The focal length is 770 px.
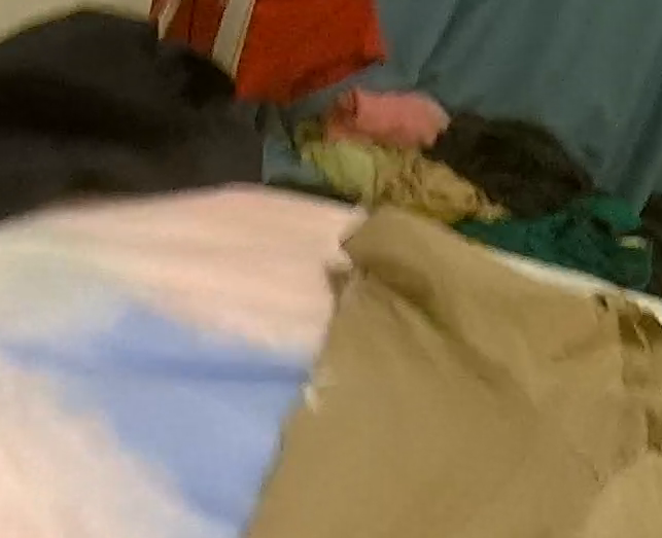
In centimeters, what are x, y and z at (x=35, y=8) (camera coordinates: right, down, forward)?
(-66.9, -64.6, 164.4)

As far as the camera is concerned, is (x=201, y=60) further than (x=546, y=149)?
No

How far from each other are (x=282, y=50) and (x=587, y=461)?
1.071 metres

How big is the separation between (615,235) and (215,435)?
1.276 metres

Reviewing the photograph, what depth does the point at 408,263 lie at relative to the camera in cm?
52.3

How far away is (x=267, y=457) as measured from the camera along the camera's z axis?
13.62 inches

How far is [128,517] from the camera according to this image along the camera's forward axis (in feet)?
0.924

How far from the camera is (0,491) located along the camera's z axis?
0.893ft

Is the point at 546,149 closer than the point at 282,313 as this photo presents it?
No

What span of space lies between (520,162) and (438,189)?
25.7cm

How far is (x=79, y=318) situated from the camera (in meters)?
0.409

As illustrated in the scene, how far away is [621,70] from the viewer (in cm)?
179.6

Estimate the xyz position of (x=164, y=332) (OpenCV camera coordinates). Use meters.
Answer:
(-0.093, 0.034, 0.424)

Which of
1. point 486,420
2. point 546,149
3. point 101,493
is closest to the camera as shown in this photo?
point 101,493

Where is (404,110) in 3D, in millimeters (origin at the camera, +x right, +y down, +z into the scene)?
(146, -331, 1558)

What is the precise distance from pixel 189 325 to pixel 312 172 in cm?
108.9

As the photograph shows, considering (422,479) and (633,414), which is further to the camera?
(633,414)

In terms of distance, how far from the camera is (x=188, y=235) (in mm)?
548

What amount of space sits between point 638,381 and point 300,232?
288 millimetres

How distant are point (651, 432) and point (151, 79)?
16.30 inches

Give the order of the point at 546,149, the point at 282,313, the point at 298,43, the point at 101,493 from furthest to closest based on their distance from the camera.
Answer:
the point at 546,149, the point at 298,43, the point at 282,313, the point at 101,493

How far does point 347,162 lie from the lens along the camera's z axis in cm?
147.7

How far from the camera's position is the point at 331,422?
373 mm
